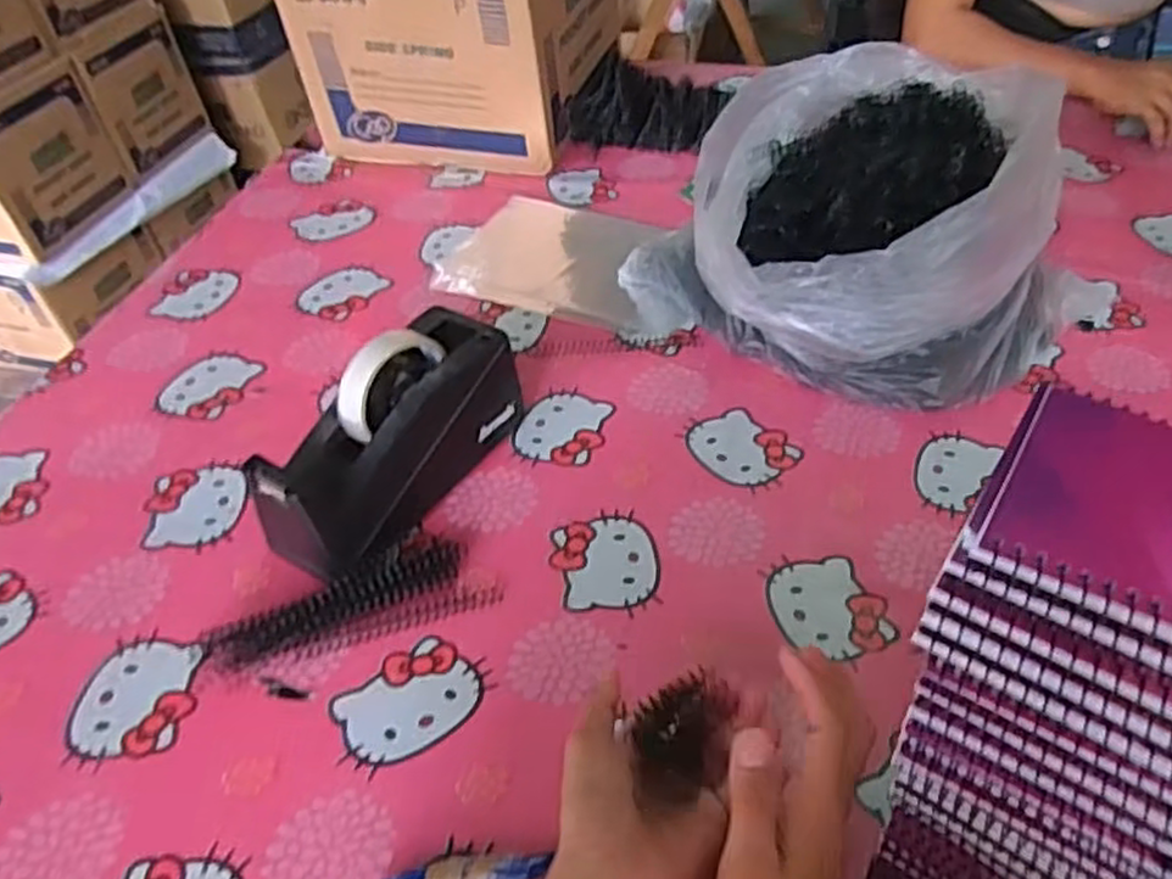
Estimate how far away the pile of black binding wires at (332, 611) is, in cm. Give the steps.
Edges: (197, 643), (463, 563)
Real span ≈ 18.4 cm
Apparent span = √((463 - 197)² + (643 - 563)²) = 278 px
Focal length ≈ 850 px
Distance from the camera = focal length × real span / apparent span = 850 × 18.4 / 278 = 56.3 cm
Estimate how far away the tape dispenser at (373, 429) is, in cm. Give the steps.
Edges: (275, 553), (502, 330)
Real span ≈ 22.5 cm
Apparent span = √((502 - 275)² + (553 - 330)²) = 318 px
Distance from the camera = focal length × real span / apparent span = 850 × 22.5 / 318 = 60.1 cm
